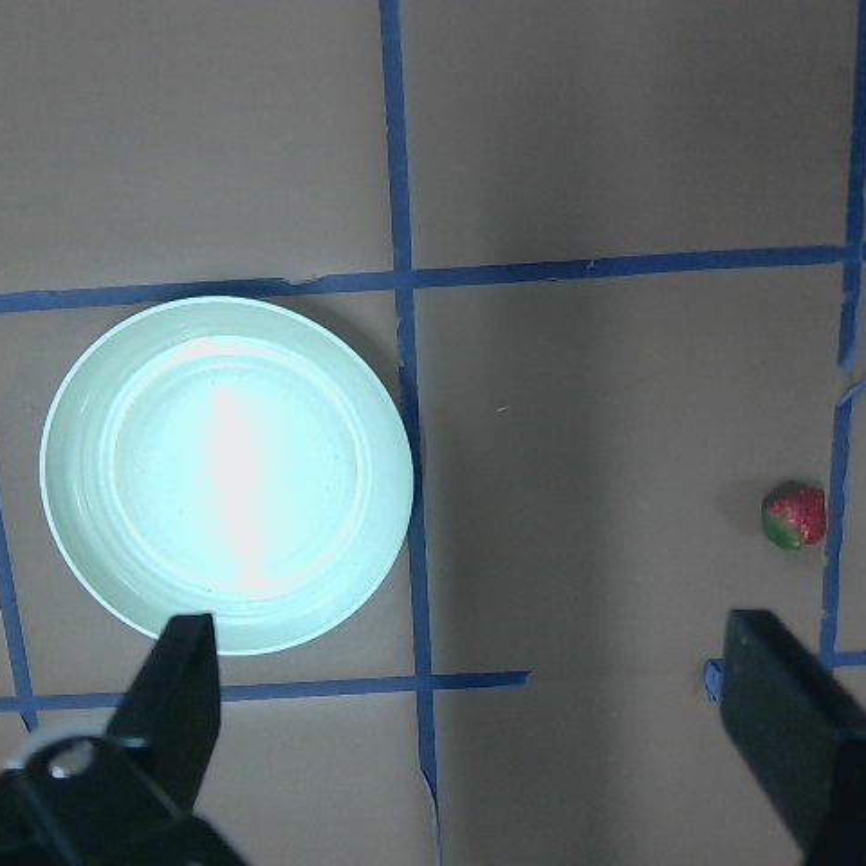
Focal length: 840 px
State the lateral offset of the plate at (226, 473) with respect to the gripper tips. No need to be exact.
The left/right displacement of the plate at (226, 473) relative to the tool tip is 12 centimetres to the left.

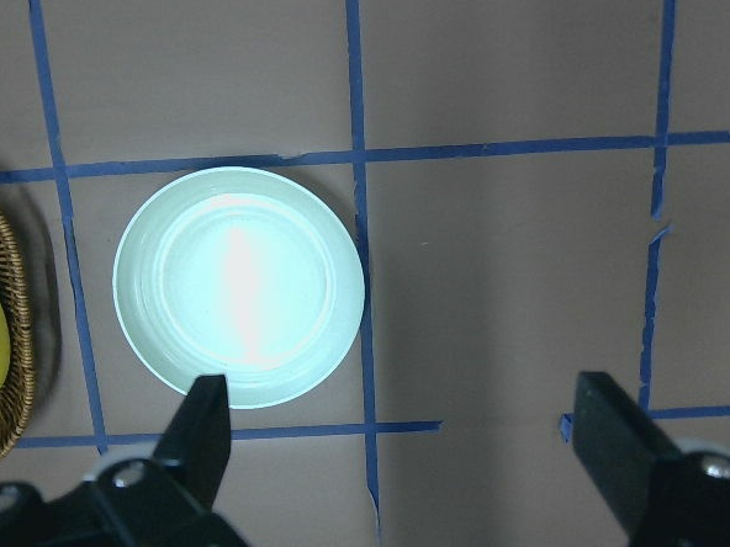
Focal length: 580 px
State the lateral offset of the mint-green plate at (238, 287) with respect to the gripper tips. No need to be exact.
The left/right displacement of the mint-green plate at (238, 287) relative to the tool tip is 12 centimetres to the left.

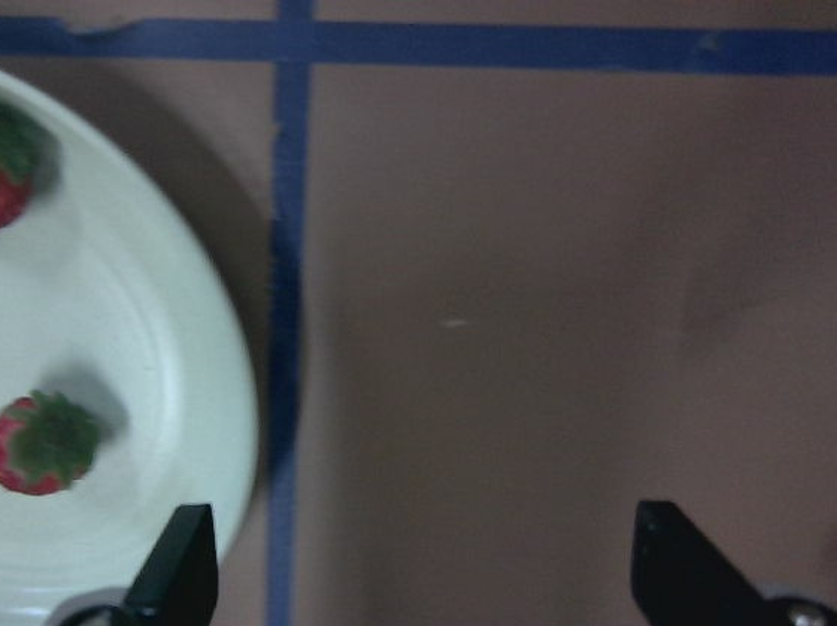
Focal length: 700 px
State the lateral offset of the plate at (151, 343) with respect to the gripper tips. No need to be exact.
The left/right displacement of the plate at (151, 343) relative to the tool tip is 8 centimetres to the left.

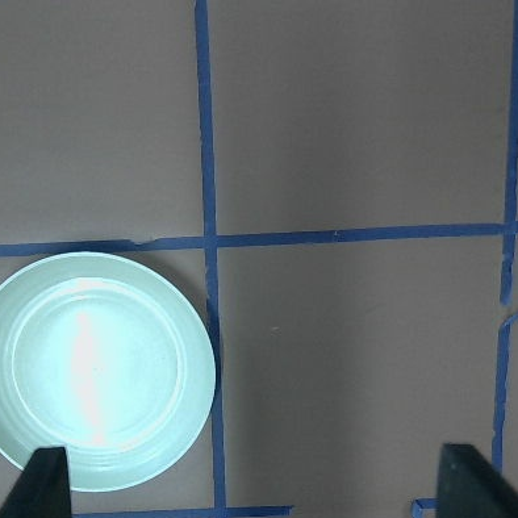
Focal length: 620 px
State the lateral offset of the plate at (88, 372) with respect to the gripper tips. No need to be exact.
The left/right displacement of the plate at (88, 372) relative to the tool tip is 12 centimetres to the left.

